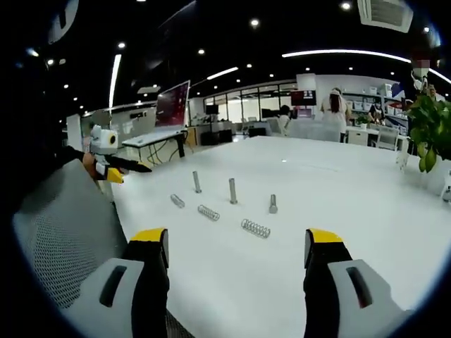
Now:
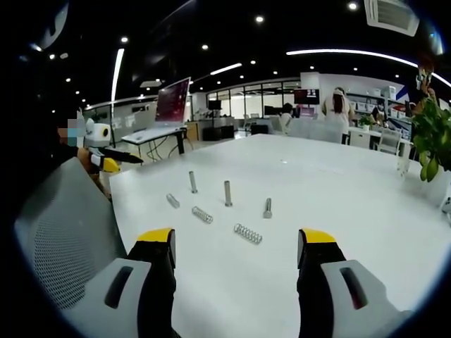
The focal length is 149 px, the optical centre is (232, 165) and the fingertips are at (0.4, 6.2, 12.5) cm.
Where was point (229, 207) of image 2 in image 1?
[234, 204]
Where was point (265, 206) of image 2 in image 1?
[270, 202]
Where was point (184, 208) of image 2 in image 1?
[190, 207]
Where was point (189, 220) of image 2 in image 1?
[195, 218]
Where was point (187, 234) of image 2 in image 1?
[192, 231]
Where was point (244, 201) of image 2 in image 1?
[248, 199]
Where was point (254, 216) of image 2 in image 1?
[260, 212]
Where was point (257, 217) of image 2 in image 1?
[263, 213]
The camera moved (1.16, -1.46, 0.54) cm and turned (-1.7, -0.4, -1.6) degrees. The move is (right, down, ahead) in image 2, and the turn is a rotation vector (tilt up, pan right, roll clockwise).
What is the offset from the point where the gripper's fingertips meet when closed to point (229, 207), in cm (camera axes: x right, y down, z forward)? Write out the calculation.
In image 1: (234, 204)
Lens distortion: small
With the camera's turn undone = (234, 204) rotated by (1.7, 0.4, 1.6) degrees = (234, 199)
Disparity in y = 199 - 207 = -8 px, too small to triangulate
Estimated depth ~ 32.0 cm
Right of the camera ~ -0.6 cm
Down from the camera ~ 9.4 cm
From the fingertips = (right, down, depth) - fingertips = (-0.6, 9.4, 32.0) - (0.4, 6.2, 12.5) = (-1.0, 3.2, 19.5) cm
Would the fingertips close on that exact spot? no
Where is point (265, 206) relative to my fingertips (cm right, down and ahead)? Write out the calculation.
In image 1: (270, 202)
Lens distortion: small
With the camera's turn undone = (270, 202) rotated by (1.7, 0.4, 1.6) degrees = (270, 198)
Disparity in y = 198 - 206 = -8 px, too small to triangulate
Estimated depth ~ 30.1 cm
Right of the camera ~ 7.2 cm
Down from the camera ~ 8.9 cm
From the fingertips = (right, down, depth) - fingertips = (7.2, 8.9, 30.1) - (0.4, 6.2, 12.5) = (6.8, 2.7, 17.6) cm
Would the fingertips close on that exact spot? no
